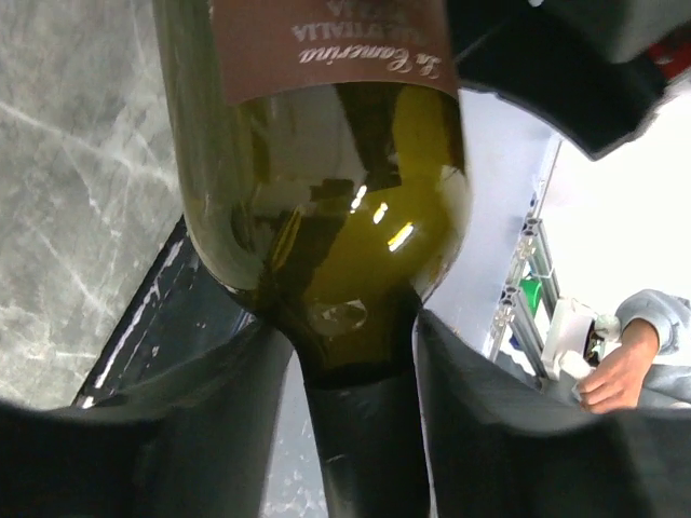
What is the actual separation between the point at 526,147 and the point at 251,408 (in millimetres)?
658

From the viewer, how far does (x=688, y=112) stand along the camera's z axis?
87.3 cm

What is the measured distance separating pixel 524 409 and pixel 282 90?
0.235ft

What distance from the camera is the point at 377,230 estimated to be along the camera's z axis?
0.316 feet

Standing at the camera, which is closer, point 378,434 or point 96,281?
point 378,434

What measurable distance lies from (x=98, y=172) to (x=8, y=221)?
4.0 centimetres

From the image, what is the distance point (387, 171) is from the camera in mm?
95

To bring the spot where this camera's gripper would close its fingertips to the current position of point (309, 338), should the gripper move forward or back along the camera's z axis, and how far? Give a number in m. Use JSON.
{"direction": "back", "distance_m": 0.043}

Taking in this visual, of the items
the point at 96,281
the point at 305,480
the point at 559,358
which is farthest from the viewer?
the point at 559,358

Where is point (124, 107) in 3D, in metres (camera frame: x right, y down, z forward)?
(-0.098, -0.067, 0.212)

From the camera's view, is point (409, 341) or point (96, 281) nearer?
point (409, 341)

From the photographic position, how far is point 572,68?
13.3cm

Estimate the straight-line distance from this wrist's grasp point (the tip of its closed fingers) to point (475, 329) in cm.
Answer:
49.9

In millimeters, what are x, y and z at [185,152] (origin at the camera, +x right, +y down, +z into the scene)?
(-35, -23, 105)

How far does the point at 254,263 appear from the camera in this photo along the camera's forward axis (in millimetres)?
100

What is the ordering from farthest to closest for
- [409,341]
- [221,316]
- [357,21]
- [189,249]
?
1. [221,316]
2. [189,249]
3. [409,341]
4. [357,21]

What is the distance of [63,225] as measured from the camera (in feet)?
0.656

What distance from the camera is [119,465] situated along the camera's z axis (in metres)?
0.053

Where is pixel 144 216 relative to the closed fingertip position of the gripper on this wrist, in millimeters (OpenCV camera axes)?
(-98, -39, 78)

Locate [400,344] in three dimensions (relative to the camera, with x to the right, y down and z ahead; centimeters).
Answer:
(1.3, 2.1, 11.2)

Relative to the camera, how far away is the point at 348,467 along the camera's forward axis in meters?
0.110

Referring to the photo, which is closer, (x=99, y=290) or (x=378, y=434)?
(x=378, y=434)

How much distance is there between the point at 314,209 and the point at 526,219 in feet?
2.253

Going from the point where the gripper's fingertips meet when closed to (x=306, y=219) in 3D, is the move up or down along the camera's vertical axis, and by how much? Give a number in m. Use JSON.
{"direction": "up", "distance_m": 0.026}

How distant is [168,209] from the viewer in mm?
237

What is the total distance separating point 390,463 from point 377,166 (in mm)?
70

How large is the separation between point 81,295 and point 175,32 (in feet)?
0.485
